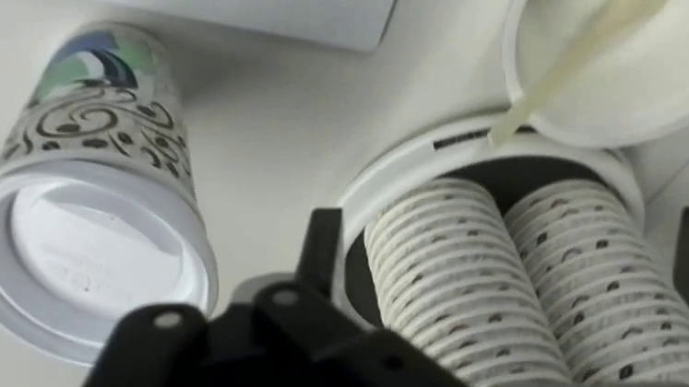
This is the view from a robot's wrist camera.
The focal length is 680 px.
### The spot at column 638, row 94 is how far from the camera?
367 mm, roughly.

### Estimate the real-world distance between the spot at column 21, row 308 and the spot at column 638, row 94.
That's roughly 320 mm.

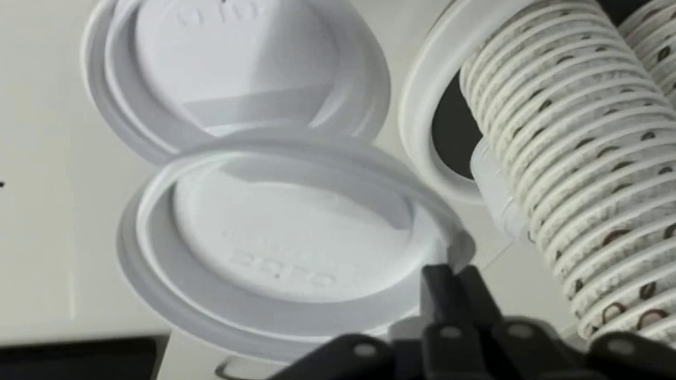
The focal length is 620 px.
### The spot at column 557, row 277 is how far from the camera?
296 mm, roughly.

### Estimate the real-world distance between the white lid located at column 288, row 232 and the round white tray located at column 427, row 122.
That's roughly 215 mm.

